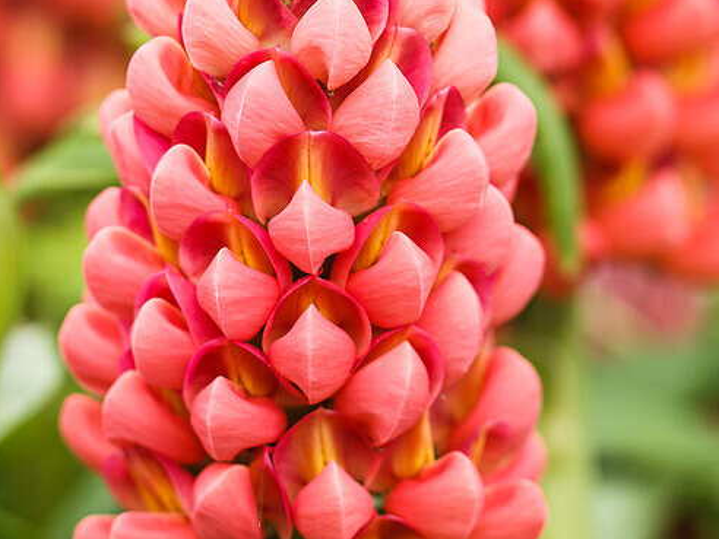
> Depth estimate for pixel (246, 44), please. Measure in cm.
28.3cm.
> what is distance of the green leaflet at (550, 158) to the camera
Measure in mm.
347mm.
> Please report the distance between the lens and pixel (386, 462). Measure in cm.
29.6cm.
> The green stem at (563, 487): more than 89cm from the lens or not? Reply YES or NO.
NO.
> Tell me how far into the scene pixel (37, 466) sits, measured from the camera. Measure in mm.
470mm.
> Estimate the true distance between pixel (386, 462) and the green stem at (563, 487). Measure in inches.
4.3in.
